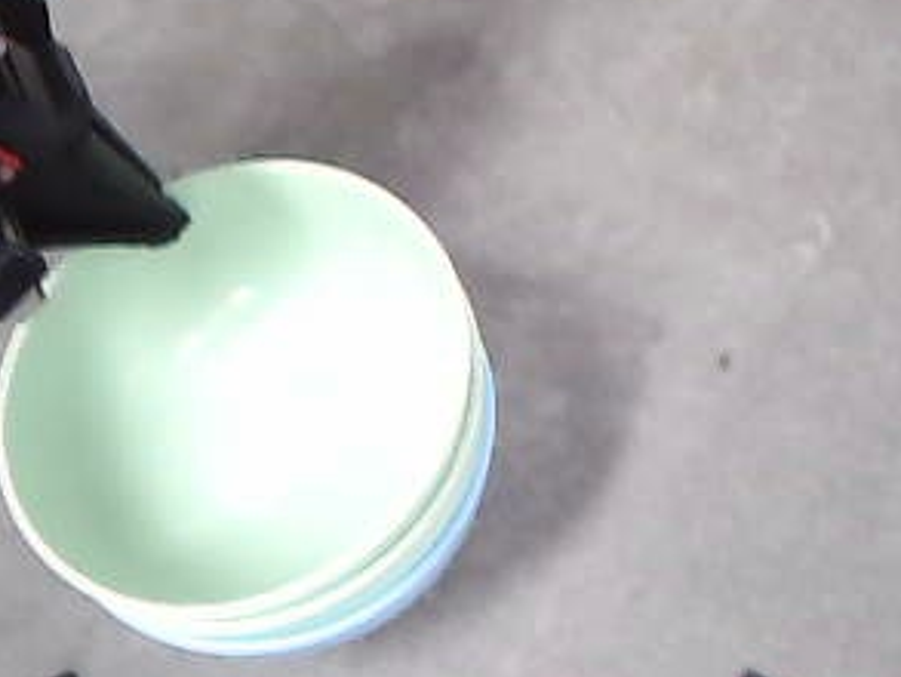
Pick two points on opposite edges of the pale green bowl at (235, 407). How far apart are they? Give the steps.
Real size ≈ 13.6 cm
Edge pixels: (29, 543), (441, 252)
Apparent size = sqrt((441 - 29)^2 + (543 - 252)^2) = 504 px
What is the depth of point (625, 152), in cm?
48.1
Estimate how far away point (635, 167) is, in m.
0.478
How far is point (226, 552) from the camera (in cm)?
41.1
